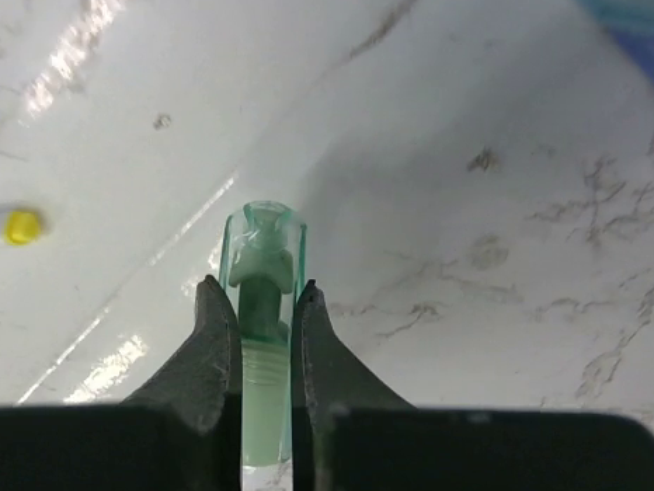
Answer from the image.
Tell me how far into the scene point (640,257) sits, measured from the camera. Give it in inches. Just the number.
7.4
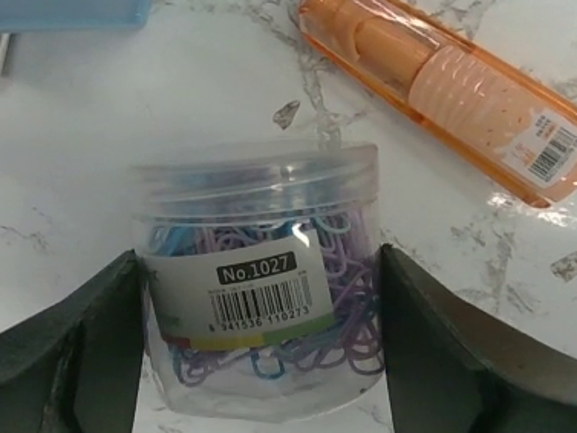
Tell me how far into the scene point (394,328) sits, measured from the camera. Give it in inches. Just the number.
5.1
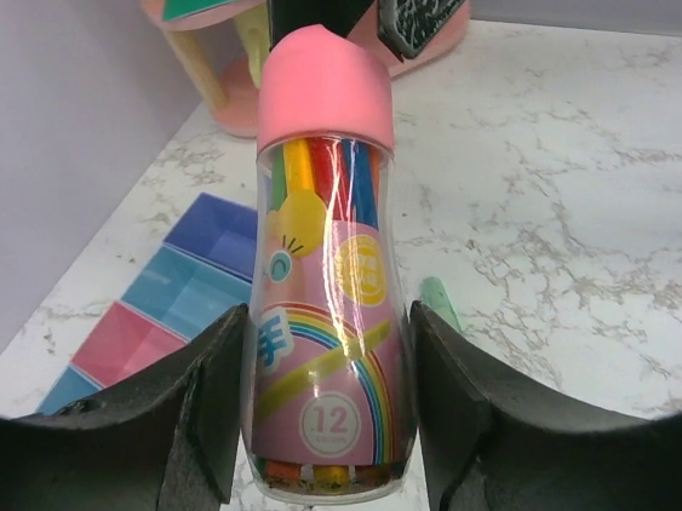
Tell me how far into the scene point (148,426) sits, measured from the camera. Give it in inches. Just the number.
2.7
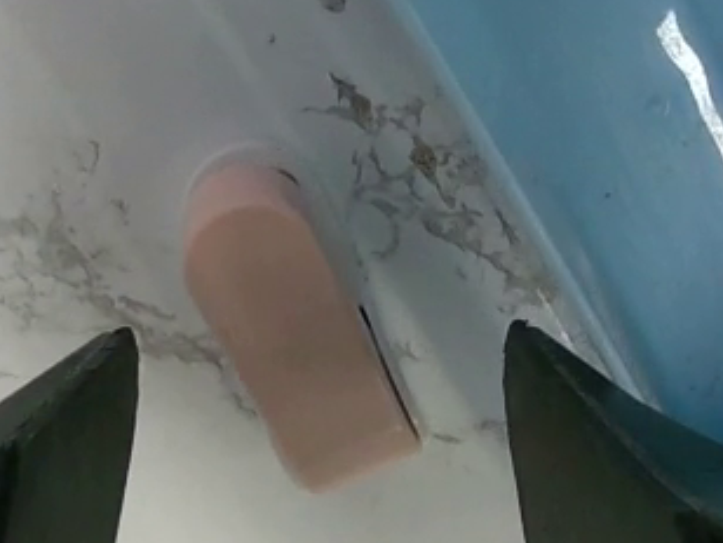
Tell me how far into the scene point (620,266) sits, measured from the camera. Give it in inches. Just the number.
7.3
